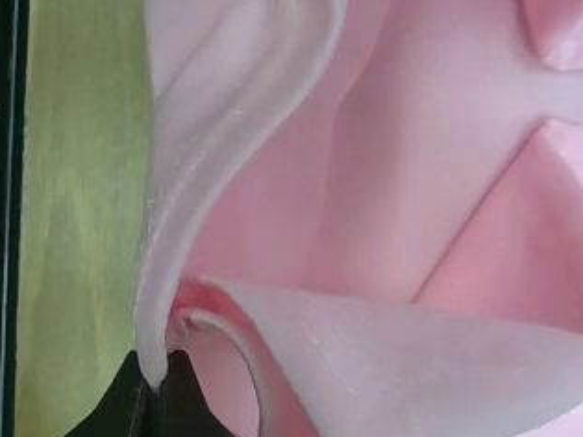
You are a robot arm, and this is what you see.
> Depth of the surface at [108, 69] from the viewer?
9.8 inches.
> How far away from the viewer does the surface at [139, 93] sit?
9.8 inches.
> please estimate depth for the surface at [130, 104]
9.9 inches.
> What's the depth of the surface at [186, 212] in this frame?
5.1 inches.
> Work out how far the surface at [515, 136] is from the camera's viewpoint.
9.8 inches.
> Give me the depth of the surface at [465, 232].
10.0 inches.
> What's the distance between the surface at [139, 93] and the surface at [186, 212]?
5.2 inches.
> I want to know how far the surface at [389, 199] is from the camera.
9.9 inches.
